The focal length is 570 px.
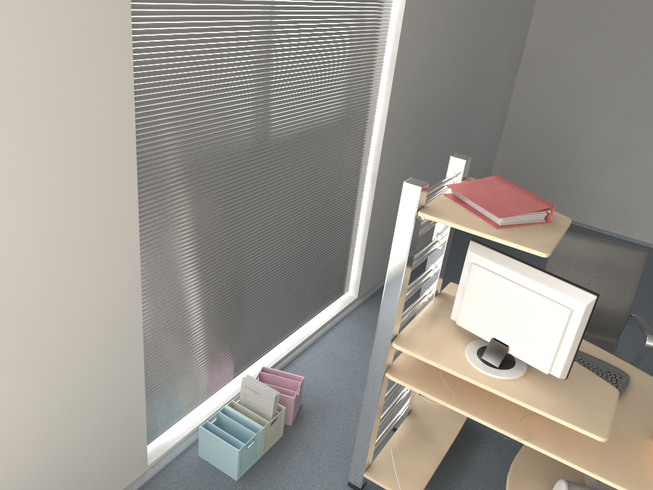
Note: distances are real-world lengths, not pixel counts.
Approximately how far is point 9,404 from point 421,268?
3.54 metres

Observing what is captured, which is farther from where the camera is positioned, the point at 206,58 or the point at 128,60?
the point at 206,58

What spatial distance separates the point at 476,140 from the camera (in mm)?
5529

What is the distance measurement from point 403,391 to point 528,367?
32.3 inches

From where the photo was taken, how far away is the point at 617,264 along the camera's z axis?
3105 mm

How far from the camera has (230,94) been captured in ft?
7.82

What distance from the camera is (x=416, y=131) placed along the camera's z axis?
4.13 metres

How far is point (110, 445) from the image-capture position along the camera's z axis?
2361 millimetres

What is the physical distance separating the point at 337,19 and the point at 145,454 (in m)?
2.31

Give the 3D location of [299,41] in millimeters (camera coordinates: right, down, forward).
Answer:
(-128, -960, 2672)

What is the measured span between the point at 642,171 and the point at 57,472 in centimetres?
573

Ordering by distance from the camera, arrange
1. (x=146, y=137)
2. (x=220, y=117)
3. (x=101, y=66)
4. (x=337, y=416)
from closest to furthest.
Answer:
(x=101, y=66) → (x=146, y=137) → (x=220, y=117) → (x=337, y=416)

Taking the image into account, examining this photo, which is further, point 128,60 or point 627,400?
point 627,400

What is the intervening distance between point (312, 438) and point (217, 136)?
1.63 metres

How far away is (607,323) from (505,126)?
11.8 ft

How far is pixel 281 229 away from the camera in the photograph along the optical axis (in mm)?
3094

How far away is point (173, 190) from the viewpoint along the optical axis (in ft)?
7.48

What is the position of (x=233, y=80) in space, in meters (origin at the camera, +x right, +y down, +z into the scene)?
(-0.39, -0.69, 2.37)

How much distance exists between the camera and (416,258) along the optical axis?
233 centimetres

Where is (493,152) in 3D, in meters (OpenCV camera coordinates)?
(1.84, -1.02, 6.26)

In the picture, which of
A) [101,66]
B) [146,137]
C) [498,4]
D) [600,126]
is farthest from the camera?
[600,126]

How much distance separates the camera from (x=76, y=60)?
1663 mm

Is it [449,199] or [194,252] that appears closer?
[449,199]
